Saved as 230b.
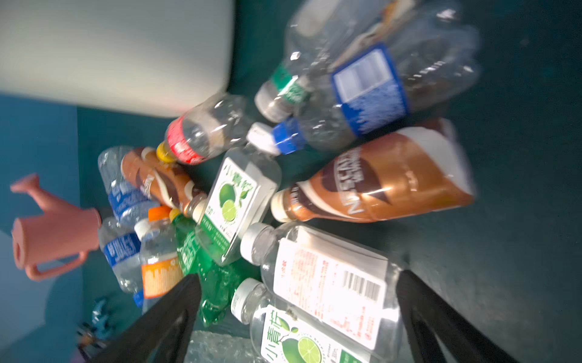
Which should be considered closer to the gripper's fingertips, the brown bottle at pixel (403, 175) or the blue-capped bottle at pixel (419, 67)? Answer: the brown bottle
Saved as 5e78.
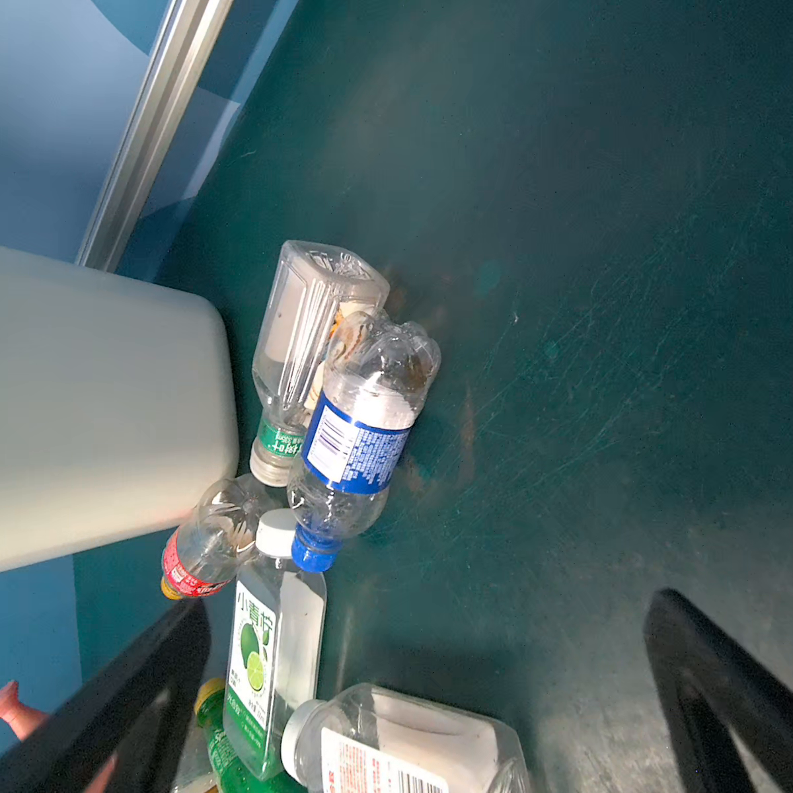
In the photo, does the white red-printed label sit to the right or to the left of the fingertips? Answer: left
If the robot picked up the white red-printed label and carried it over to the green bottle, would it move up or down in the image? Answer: down
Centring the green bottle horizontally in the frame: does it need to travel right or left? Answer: right
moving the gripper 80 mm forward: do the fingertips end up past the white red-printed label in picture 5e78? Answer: no
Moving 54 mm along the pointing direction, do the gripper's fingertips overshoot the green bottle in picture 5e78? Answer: no
